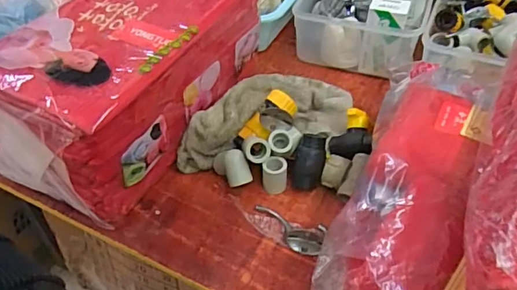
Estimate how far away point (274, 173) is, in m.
0.507
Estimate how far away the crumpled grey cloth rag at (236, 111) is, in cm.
59.2
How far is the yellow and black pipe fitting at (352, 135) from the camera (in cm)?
53.6
